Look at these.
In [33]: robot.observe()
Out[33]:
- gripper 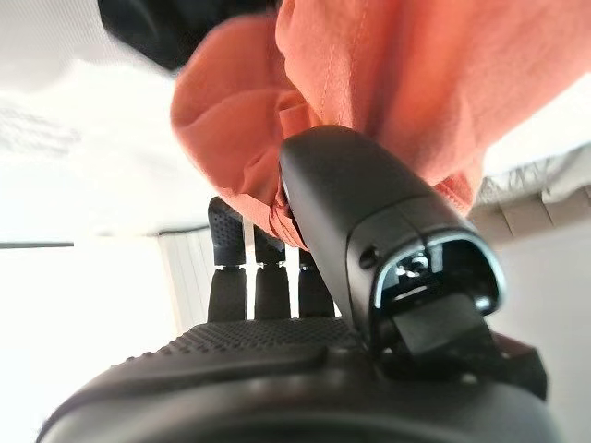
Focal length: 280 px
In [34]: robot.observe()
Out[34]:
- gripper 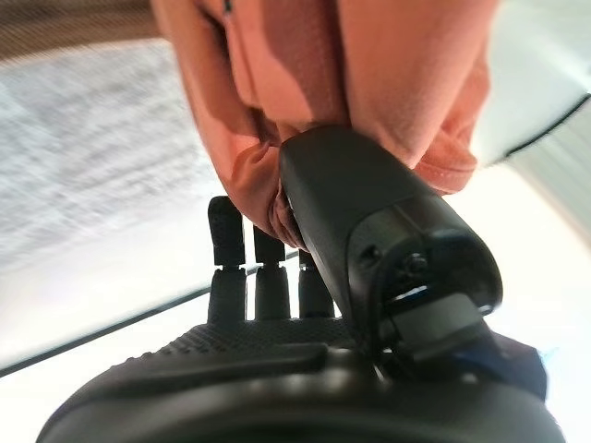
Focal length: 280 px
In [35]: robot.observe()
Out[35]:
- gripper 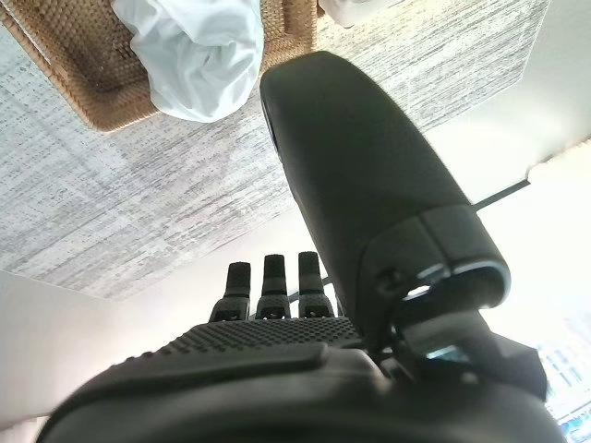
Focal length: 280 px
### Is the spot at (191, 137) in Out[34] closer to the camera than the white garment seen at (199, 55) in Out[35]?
nope

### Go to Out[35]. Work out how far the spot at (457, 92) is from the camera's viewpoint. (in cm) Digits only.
127.4

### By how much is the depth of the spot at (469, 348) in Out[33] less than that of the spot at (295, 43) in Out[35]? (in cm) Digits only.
46.8

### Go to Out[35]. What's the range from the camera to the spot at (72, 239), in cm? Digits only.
107.0

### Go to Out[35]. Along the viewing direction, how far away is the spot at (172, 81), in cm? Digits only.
44.1

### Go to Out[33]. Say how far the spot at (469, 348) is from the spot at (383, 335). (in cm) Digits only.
1.4

